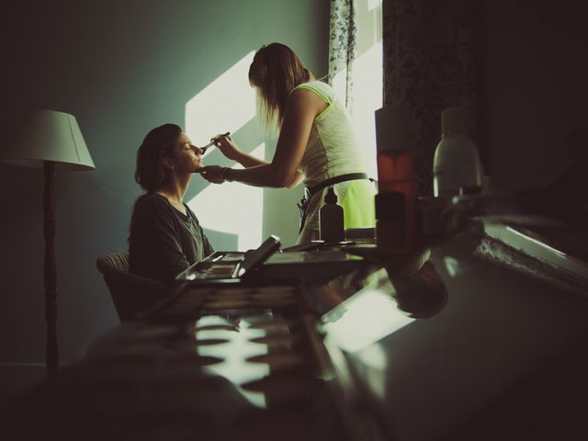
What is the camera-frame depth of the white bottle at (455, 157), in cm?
85.3
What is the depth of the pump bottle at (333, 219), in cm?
117.0
